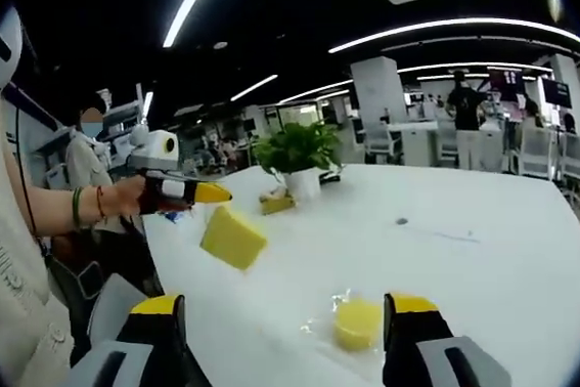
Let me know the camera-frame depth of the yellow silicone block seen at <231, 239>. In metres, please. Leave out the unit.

0.295

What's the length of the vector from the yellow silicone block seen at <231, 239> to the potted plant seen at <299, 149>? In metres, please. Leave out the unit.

0.585

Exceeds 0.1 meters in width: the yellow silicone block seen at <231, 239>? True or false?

false

